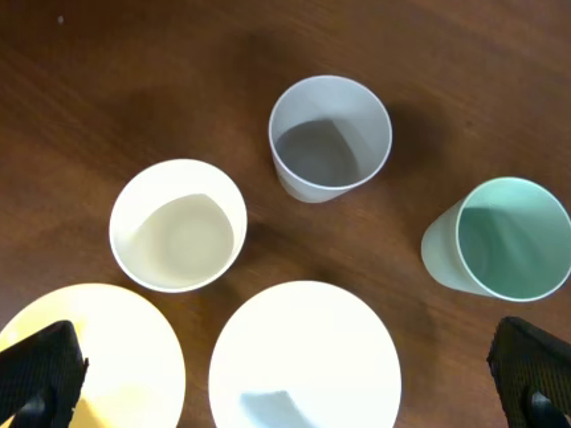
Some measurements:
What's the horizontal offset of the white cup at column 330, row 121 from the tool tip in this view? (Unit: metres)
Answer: 0.030 to the right
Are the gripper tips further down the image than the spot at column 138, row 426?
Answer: no
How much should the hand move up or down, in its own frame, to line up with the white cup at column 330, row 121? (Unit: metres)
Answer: 0.023 down
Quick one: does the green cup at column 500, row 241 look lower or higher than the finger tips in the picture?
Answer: higher
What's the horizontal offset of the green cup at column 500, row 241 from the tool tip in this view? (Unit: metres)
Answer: 0.160 to the right
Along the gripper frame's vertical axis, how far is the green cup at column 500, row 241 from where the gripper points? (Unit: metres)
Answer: 0.107 down
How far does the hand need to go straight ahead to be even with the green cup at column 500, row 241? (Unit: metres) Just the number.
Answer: 0.207
